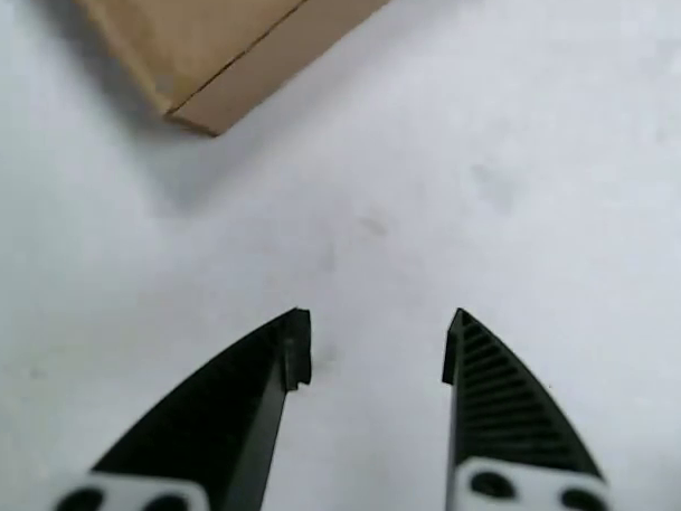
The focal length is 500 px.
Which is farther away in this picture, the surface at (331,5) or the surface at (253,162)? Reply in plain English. Between the surface at (331,5) and the surface at (253,162), the more distant from the lens is the surface at (253,162).
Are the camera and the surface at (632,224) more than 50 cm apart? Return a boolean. False
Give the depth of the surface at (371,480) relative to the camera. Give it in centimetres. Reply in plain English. The distance from the camera to the surface at (371,480) comes out to 22.2 cm.
